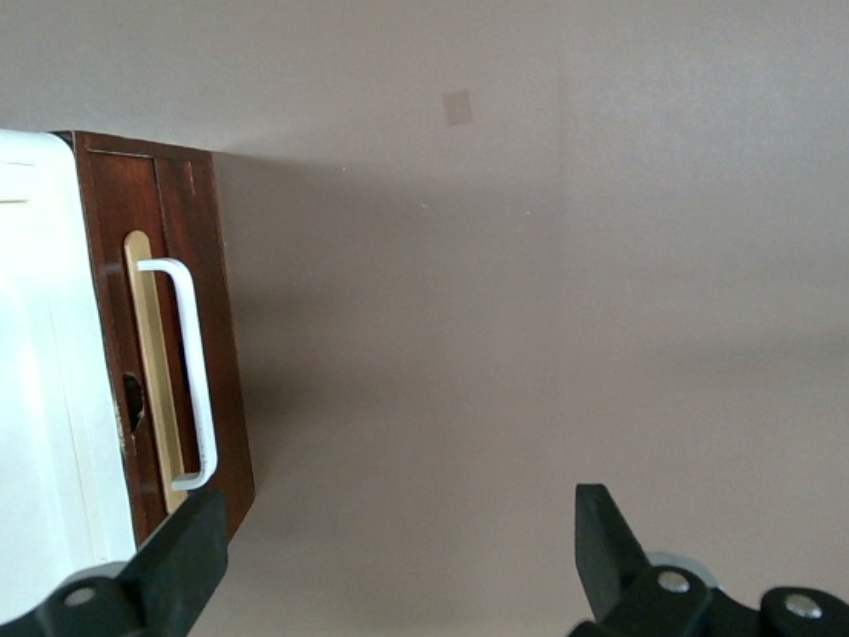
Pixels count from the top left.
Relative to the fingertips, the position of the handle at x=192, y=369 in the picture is higher.
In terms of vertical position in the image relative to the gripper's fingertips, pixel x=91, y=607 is further down.
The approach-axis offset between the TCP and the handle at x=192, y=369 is 254 mm.
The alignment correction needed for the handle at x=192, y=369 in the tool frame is 163 mm to the left and 56 mm down.
